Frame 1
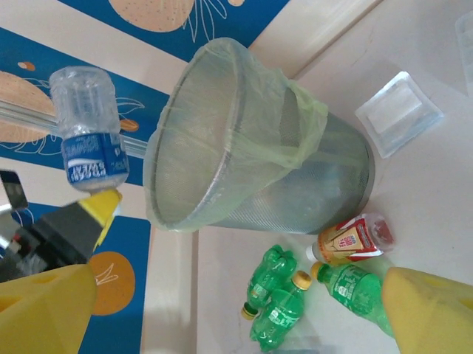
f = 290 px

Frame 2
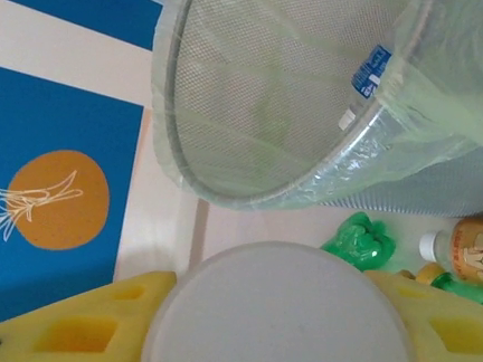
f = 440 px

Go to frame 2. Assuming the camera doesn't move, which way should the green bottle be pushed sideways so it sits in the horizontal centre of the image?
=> Left.
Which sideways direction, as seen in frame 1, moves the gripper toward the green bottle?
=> Right.
